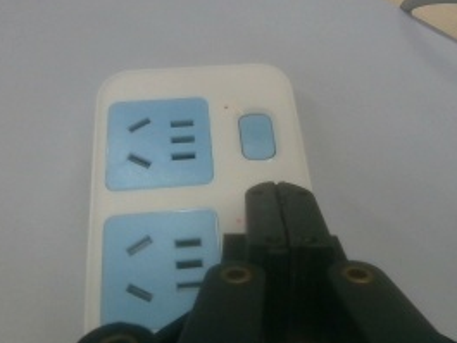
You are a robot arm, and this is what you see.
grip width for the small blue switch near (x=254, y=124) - 1.1 centimeters.
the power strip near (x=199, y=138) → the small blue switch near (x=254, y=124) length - 2.0 centimeters.
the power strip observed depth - 12.7 centimeters.
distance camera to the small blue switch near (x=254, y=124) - 13.0 centimeters.
